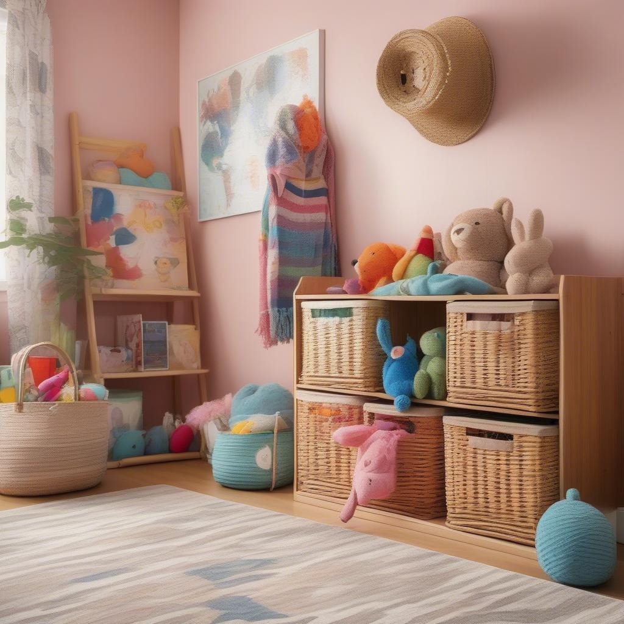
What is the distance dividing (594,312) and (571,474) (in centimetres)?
42

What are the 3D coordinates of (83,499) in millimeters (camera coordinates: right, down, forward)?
(-761, 625, 2518)

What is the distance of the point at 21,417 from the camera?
2.52 meters

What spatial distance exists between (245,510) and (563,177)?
1398mm

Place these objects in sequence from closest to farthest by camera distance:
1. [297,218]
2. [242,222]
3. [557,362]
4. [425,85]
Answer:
1. [557,362]
2. [425,85]
3. [297,218]
4. [242,222]

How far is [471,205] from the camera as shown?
248 centimetres

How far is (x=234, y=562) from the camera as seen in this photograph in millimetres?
1854

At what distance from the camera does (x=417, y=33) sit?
2.29 meters

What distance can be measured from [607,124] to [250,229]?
65.9 inches

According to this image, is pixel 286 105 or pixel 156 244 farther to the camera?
pixel 156 244

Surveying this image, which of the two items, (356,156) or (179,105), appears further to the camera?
(179,105)

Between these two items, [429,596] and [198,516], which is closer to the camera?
[429,596]

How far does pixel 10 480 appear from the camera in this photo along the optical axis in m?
2.54

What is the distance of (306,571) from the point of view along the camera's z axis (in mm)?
1785

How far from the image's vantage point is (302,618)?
1499 mm

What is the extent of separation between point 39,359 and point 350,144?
142cm

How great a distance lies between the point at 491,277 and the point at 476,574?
866mm

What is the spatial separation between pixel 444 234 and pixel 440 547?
96cm

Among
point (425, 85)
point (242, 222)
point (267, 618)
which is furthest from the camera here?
point (242, 222)

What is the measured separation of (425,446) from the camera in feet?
7.27

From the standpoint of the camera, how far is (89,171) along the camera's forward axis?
3459 millimetres

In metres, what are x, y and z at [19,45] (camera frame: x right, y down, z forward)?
(-1.23, -1.12, 3.18)

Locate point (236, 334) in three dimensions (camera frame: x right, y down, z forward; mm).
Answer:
(-343, 101, 3451)
